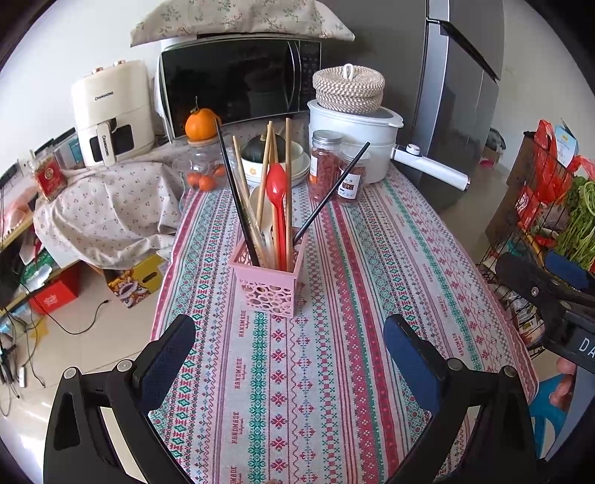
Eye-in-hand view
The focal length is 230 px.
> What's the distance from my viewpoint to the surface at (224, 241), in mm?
About 403mm
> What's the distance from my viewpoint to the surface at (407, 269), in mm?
About 361mm
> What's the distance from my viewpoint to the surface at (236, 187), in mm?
About 244mm
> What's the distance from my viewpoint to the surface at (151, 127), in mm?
About 498mm
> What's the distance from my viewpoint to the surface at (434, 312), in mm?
About 298mm
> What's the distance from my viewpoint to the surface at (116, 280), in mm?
About 540mm
